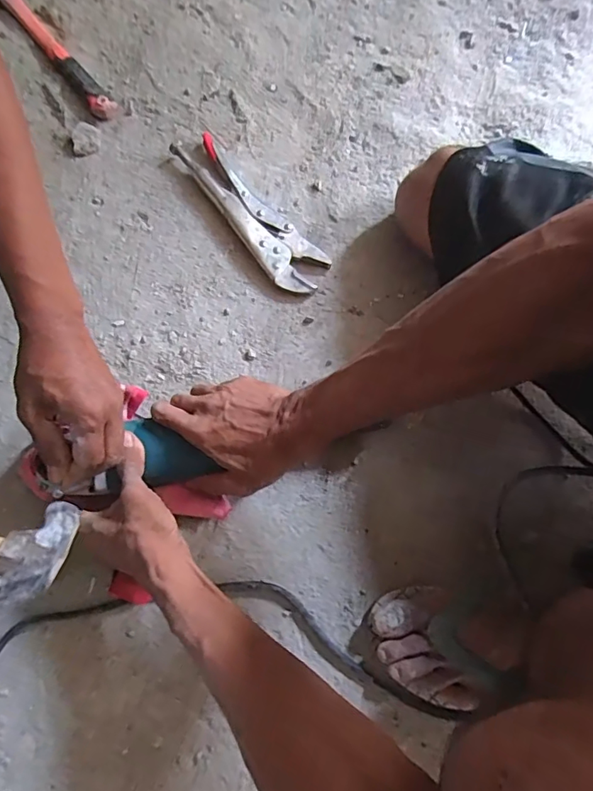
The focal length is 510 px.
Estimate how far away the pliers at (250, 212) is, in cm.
56.4
